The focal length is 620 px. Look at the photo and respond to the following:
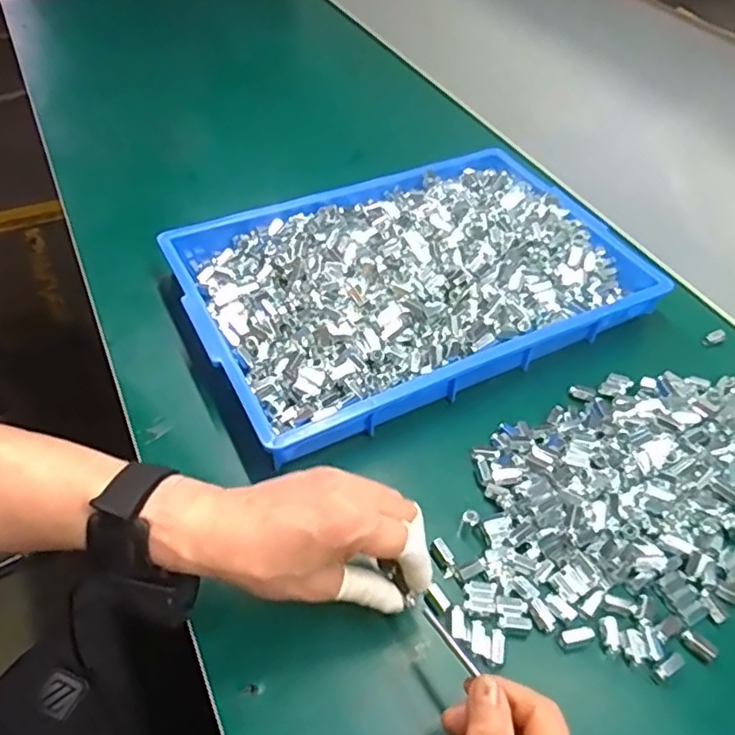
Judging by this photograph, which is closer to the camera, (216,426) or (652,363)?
(216,426)

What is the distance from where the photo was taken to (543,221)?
633 mm

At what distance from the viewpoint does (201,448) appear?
0.507 meters

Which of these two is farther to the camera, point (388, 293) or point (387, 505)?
point (388, 293)

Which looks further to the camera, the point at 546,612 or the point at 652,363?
the point at 652,363

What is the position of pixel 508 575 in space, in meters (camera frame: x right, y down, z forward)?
(0.098, 0.145, 0.432)

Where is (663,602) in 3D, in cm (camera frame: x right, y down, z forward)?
(20.3, 16.1, 42.4)

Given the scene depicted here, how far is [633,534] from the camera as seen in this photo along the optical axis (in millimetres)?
447

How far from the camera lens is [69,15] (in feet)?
3.632

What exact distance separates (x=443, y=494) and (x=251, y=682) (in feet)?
0.626

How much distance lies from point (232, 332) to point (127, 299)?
0.466ft

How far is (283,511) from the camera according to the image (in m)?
0.353

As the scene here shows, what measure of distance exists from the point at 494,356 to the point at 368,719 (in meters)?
0.288

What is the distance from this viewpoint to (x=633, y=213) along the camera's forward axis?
0.715 metres

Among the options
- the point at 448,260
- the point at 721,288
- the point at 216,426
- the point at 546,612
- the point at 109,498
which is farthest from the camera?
the point at 721,288

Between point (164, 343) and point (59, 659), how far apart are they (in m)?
0.297

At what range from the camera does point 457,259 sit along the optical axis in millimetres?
586

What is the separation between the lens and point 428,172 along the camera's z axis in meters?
0.700

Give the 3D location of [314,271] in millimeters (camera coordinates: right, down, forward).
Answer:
(-49, -90, 576)

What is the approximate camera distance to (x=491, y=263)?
589mm

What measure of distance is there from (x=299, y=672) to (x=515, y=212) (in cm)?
47.0

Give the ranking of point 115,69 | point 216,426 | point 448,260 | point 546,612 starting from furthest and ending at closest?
1. point 115,69
2. point 448,260
3. point 216,426
4. point 546,612

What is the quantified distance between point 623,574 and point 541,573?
0.187 ft
